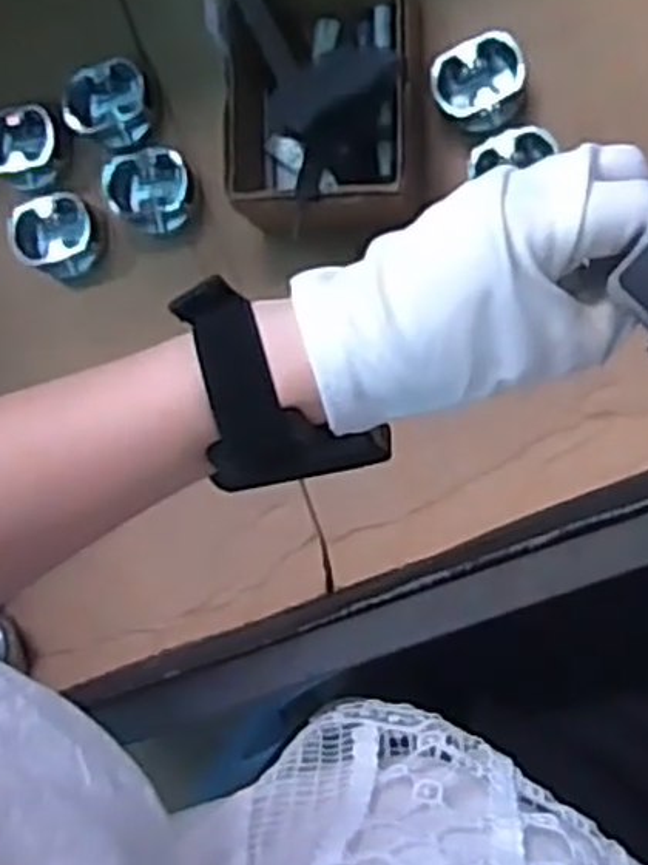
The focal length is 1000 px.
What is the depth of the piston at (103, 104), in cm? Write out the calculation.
Endpoints: (61, 105), (154, 105)
Physical size: about 8.6 cm
Size in the image = 154 - 61 = 93 px
Depth = focal length * physical size / size in the image = 1000 * 8.6 / 93 = 92.5 cm
